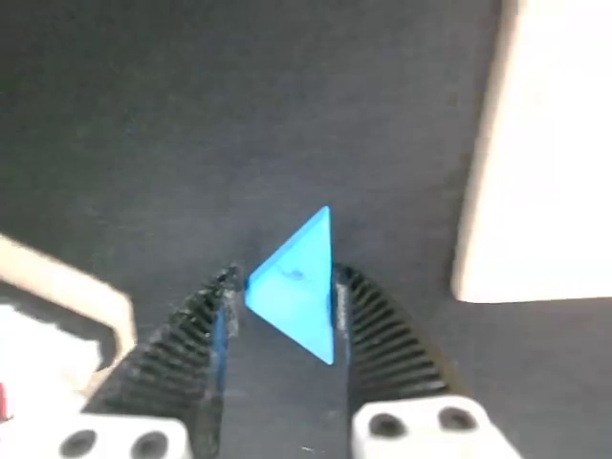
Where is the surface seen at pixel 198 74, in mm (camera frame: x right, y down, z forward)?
(-32, -42, 118)

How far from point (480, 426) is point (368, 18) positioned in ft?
0.32

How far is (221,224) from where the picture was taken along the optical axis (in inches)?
5.46

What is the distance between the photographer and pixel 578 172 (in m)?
0.13

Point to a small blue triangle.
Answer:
(297,286)

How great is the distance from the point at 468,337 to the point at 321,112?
0.319 ft

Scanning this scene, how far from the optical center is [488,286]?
0.475 ft

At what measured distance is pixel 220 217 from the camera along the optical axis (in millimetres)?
138

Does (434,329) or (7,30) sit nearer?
(7,30)

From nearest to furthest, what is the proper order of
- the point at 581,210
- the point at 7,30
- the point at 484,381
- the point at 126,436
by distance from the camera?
1. the point at 126,436
2. the point at 7,30
3. the point at 581,210
4. the point at 484,381

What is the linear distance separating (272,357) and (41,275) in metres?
0.09

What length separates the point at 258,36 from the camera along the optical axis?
113 mm

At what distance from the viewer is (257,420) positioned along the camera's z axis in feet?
0.58

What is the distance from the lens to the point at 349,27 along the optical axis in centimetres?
11.2

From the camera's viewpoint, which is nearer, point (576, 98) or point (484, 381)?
point (576, 98)

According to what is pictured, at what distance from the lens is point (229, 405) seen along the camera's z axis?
17.4cm

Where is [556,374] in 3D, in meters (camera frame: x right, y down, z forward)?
(0.093, 0.056, 0.167)
